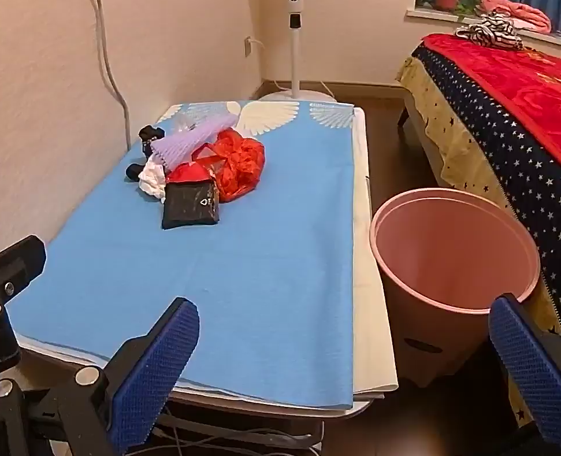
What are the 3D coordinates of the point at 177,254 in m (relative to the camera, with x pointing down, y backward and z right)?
(0.035, -0.446, -0.134)

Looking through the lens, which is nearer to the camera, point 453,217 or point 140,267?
point 140,267

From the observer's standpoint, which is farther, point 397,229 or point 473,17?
point 473,17

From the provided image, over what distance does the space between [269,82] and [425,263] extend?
150.7 cm

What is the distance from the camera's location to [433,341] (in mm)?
422

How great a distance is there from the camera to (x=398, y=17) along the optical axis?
4.854 feet

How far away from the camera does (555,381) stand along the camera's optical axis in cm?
5.7

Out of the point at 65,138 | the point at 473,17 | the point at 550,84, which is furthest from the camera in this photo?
the point at 473,17

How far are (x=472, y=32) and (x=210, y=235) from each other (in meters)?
1.087

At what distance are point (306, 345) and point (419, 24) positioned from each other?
5.740 feet

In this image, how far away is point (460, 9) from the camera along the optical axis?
151.2 centimetres

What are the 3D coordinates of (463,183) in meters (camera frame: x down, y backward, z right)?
(-0.093, -0.681, 0.387)

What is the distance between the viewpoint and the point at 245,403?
0.938 ft

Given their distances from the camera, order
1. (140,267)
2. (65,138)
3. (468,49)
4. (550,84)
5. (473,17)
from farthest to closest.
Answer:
1. (473,17)
2. (468,49)
3. (550,84)
4. (65,138)
5. (140,267)

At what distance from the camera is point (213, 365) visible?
317 mm

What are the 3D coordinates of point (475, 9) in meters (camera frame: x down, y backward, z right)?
(-1.292, -1.563, 1.101)

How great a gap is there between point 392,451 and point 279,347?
0.354m

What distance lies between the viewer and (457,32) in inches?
37.86

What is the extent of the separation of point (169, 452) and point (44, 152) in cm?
51.9

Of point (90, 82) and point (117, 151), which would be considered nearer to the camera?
point (90, 82)

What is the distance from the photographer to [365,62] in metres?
1.669

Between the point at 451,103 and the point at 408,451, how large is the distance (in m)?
0.773

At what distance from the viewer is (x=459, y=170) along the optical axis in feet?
2.241
